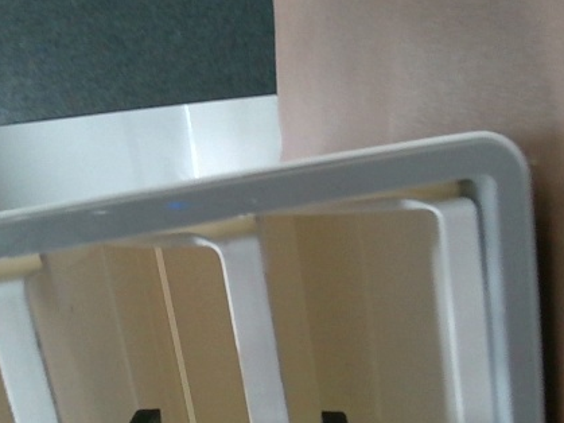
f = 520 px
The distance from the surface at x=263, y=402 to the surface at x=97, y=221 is 0.071 metres.
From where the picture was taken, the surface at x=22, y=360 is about 0.141 metres away.
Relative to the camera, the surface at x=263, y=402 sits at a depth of 0.151 metres.
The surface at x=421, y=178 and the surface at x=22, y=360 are 0.124 metres apart.
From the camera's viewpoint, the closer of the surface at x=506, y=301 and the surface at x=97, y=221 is the surface at x=97, y=221.
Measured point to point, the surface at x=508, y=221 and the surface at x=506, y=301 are 0.025 metres apart.
